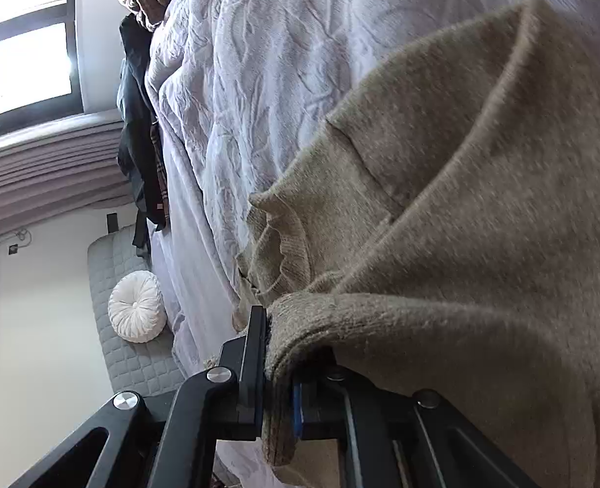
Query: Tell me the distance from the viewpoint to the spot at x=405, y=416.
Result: 6.6 cm
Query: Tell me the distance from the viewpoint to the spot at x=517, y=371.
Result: 8.0 cm
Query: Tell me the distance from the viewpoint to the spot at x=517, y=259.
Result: 7.7 cm
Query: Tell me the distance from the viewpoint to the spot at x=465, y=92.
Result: 7.6 cm
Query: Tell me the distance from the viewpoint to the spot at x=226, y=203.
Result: 28.9 cm
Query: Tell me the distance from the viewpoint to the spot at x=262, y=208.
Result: 20.1 cm
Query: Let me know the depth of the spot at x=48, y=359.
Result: 125.5 cm
